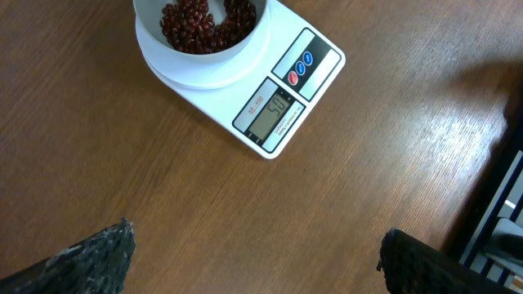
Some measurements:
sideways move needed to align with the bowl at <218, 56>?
Just about 0.039 m left.

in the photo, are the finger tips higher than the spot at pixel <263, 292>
Yes.

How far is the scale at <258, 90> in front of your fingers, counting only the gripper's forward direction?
Roughly 0.220 m ahead of the tips.

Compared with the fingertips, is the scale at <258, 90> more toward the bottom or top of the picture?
The scale at <258, 90> is closer to the top edge than the fingertips.

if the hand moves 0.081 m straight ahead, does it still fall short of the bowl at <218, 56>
Yes.

